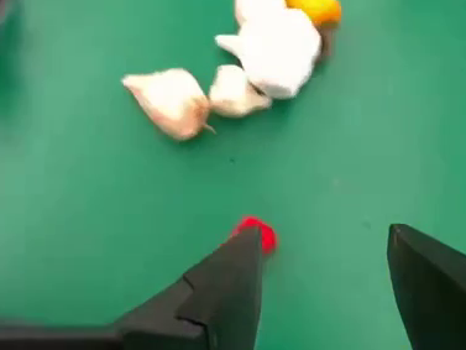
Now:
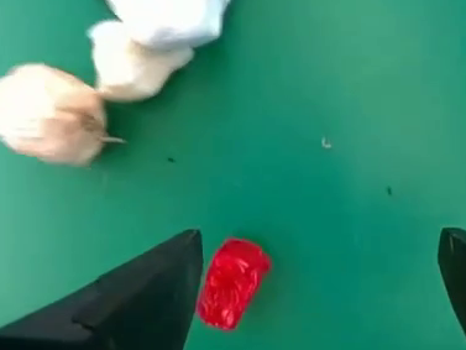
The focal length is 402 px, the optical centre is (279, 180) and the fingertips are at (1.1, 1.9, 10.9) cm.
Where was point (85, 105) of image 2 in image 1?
[203, 103]
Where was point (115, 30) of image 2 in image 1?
[236, 71]
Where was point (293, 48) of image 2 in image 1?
[331, 123]
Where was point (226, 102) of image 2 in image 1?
[280, 139]
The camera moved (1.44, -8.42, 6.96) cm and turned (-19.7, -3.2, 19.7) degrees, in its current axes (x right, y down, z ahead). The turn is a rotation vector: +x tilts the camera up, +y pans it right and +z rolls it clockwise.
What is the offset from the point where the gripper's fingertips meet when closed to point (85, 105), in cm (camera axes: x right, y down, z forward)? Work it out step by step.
Match in image 1: (203, 103)
Lens distortion: small
With the camera's turn undone = (203, 103) rotated by (19.7, 3.2, -19.7) degrees = (169, -20)
Shift in y = -20 - 105 = -125 px
Pixels from centre = -20 - 180 = -200 px
Depth = (focal length * move down - pixels from centre * move ahead) / shift = (402 * (-8.42) - (-200) * 6.96) / (-125) = (-3384.84 - (-1392)) / (-125) = -1992.84 / (-125) = 15.9 cm
Right of the camera = (x - centre x) * depth / focal length = (85 - 279) * 15.9 / 402 = -7.7 cm
Down from the camera = (y - centre y) * depth / focal length = (105 - 180) * 15.9 / 402 = -3.0 cm
Offset = (right, down, depth) - fingertips = (-7.7, -3.0, 15.9) - (1.1, 1.9, 10.9) = (-8.8, -4.9, 5.0) cm
Between the fingers? no
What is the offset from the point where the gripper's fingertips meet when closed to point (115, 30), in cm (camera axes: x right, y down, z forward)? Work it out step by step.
Match in image 1: (236, 71)
Lens distortion: small
With the camera's turn undone = (236, 71) rotated by (19.7, 3.2, -19.7) degrees = (187, -73)
Shift in y = -73 - 30 = -103 px
Pixels from centre = -73 - 180 = -253 px
Depth = (focal length * move down - pixels from centre * move ahead) / shift = (402 * (-8.42) - (-253) * 6.96) / (-103) = (-3384.84 - (-1760.88)) / (-103) = -1623.96 / (-103) = 15.8 cm
Right of the camera = (x - centre x) * depth / focal length = (115 - 279) * 15.8 / 402 = -6.4 cm
Down from the camera = (y - centre y) * depth / focal length = (30 - 180) * 15.8 / 402 = -5.9 cm
Offset = (right, down, depth) - fingertips = (-6.4, -5.9, 15.8) - (1.1, 1.9, 10.9) = (-7.5, -7.8, 4.9) cm
Between the fingers? no
